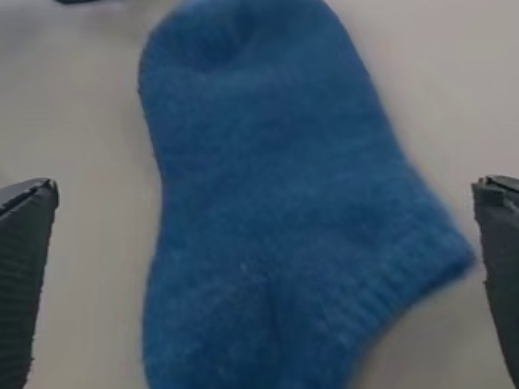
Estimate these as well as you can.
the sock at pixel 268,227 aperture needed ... 8.8cm
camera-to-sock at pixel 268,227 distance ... 17.8cm
